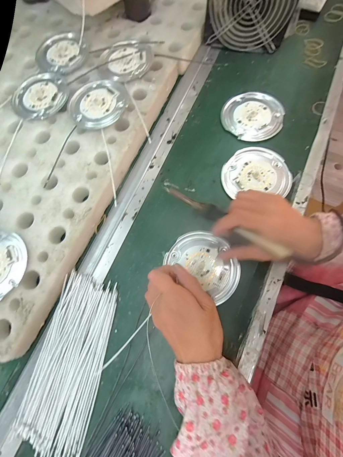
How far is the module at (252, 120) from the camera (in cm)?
37.3
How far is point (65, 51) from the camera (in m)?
0.393
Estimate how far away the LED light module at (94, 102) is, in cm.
36.3
